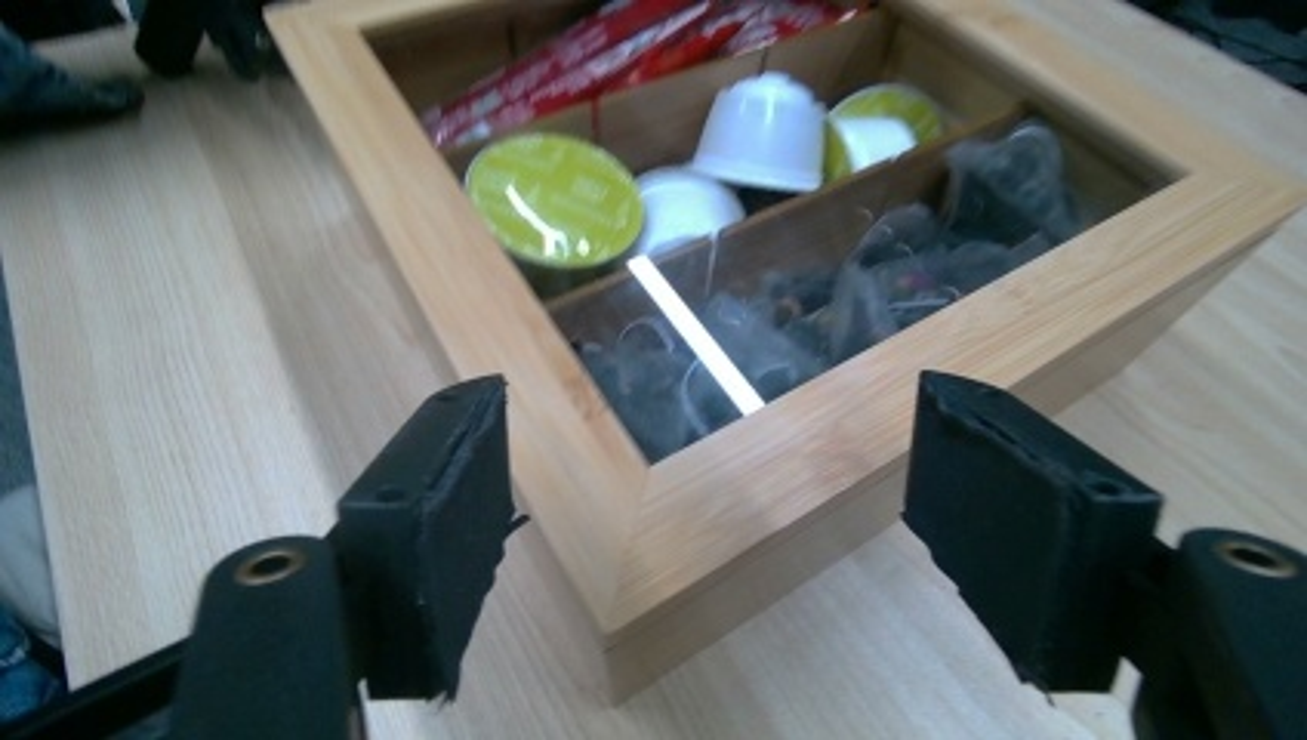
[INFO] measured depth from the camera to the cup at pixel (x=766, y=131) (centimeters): 22.2
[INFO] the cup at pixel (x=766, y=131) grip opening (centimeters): 3.9
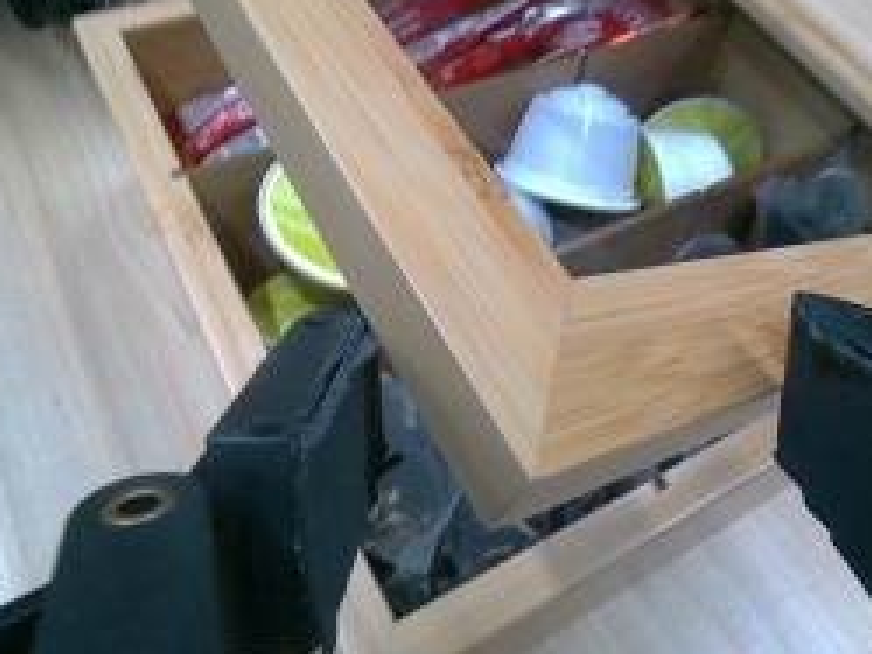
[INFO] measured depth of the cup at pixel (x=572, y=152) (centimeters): 24.7
